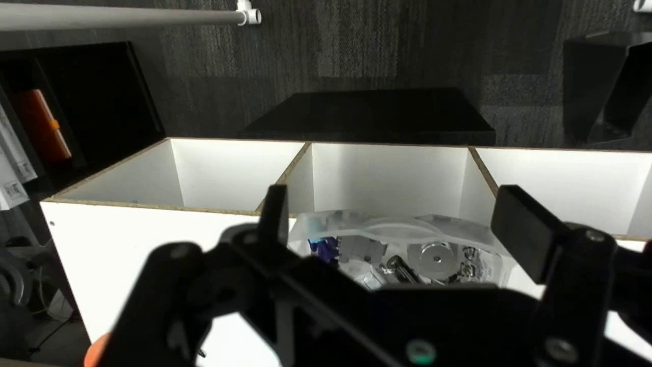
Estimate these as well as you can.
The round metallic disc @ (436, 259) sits 10.8 in from the camera.
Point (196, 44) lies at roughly 47.3 in from the camera.
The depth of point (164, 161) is 27.2 in.
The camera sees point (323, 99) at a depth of 41.2 in.
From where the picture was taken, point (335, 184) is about 26.7 in away.
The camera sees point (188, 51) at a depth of 47.9 in.
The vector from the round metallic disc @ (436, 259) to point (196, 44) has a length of 46.1 in.
